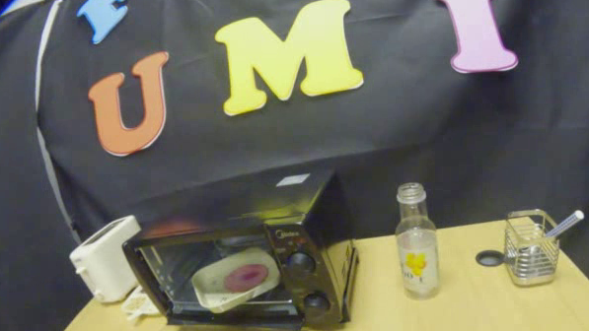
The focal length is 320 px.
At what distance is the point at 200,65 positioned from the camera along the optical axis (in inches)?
30.24

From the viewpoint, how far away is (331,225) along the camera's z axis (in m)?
0.440

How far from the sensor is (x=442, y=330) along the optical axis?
315mm

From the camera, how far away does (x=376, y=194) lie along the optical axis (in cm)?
71.6

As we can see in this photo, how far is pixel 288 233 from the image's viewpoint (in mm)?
357

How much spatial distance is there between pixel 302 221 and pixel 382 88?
45.7 centimetres

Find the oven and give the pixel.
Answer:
[249, 266]

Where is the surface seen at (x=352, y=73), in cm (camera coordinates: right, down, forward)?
(11.8, -24.4, 69.2)

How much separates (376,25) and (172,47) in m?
0.536

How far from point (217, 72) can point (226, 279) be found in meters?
0.562

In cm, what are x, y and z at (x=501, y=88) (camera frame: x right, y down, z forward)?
(44.1, -22.7, 58.5)

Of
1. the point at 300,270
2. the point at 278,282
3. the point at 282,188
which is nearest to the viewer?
the point at 300,270

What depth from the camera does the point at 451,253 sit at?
0.492 meters

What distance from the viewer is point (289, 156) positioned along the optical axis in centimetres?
76.0

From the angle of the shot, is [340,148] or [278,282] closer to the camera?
[278,282]

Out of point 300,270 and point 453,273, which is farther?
point 453,273

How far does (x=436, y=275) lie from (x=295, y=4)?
0.762 m

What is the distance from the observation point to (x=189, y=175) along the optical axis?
32.43 inches
